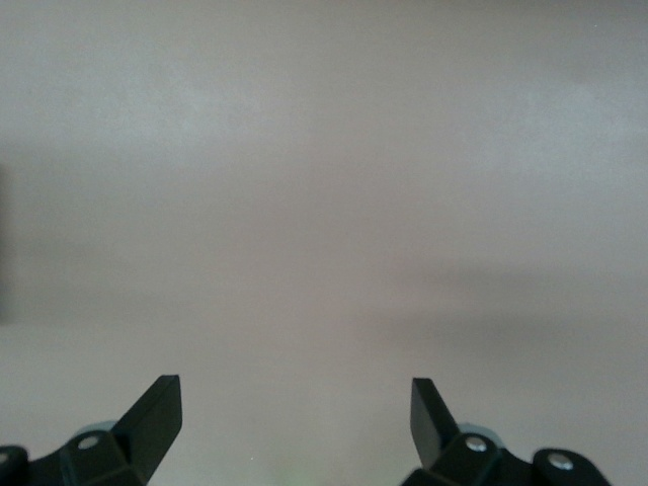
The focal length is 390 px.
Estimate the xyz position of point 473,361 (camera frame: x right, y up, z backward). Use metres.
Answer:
(0.227, -0.182, -0.604)

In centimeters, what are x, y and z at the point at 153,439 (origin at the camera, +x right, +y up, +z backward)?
(-5.6, -6.3, -12.6)

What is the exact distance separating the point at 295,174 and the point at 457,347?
359 mm

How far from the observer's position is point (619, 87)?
52.8 cm

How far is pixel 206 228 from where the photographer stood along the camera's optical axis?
0.573 metres

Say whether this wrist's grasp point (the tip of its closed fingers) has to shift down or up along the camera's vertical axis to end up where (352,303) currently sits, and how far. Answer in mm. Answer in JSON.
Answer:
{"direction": "down", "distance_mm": 28}

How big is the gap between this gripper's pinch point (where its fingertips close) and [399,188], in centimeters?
43.4

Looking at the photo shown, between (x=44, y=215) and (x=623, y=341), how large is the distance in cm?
89.4

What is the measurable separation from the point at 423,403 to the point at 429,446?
13mm

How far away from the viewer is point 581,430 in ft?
2.043

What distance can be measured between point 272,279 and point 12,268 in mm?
398

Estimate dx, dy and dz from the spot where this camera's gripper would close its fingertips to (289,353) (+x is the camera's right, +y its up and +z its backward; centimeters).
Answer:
(-4.7, -11.0, -44.3)

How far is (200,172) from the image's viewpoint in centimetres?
55.8

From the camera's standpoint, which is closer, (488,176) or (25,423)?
(488,176)

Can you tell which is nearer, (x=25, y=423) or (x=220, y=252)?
(x=220, y=252)

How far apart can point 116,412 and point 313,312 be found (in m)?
0.365

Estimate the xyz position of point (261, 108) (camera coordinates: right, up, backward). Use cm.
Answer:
(-9.0, 18.8, -54.1)

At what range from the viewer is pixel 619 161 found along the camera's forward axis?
1.791 ft

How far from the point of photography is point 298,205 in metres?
0.565

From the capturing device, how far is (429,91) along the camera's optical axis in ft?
1.750

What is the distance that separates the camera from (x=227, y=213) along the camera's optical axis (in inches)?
22.38

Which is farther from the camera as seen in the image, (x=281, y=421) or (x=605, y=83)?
(x=281, y=421)

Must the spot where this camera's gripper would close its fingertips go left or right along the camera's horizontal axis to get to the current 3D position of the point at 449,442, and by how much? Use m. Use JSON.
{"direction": "right", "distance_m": 0.046}

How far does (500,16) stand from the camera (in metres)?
0.514

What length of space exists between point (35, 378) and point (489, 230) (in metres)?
0.743
